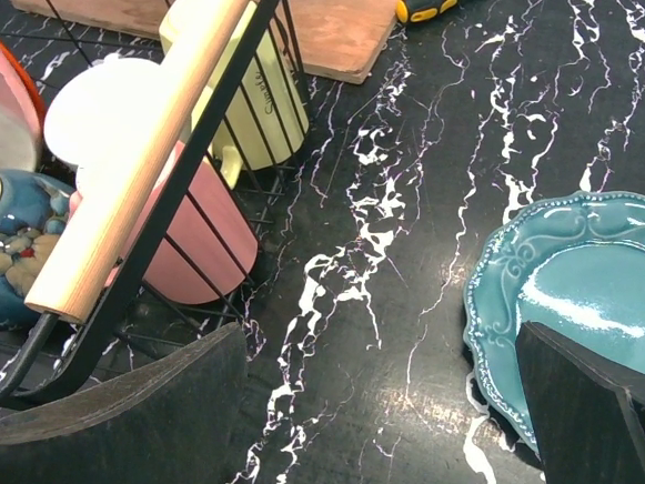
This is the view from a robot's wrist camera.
Scanning the photo from its right edge to its left, does the centre come after or before the dish rack at <116, 315>?
[A] before
[B] after

[A]

Taking min over x of the image's centre point and the dish rack at <116, 315>, which would be picked, the centre or the object?
[A] the object
[B] the centre

[A]

